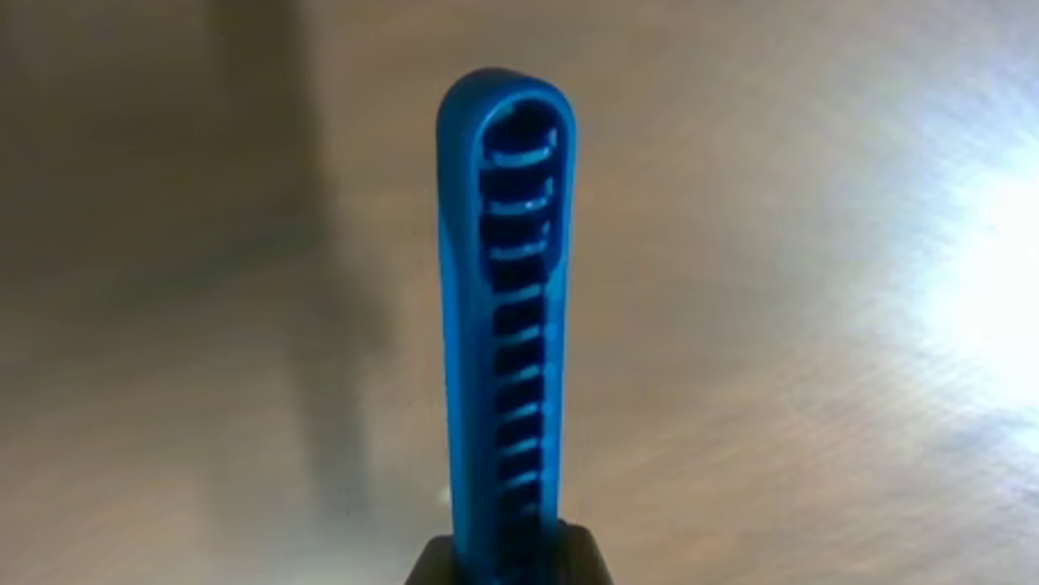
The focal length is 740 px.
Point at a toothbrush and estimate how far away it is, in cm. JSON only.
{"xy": [508, 122], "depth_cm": 6.6}
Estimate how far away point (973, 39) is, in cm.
11.0
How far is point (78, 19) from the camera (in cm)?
12.3
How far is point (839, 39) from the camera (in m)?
0.112
